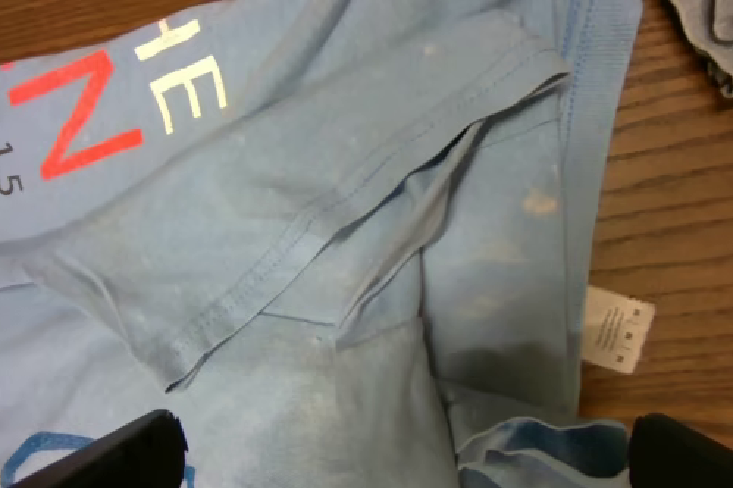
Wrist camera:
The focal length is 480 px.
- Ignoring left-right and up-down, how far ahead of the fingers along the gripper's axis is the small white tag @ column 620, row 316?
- 0.074 m ahead.
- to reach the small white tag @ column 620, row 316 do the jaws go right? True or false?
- True.
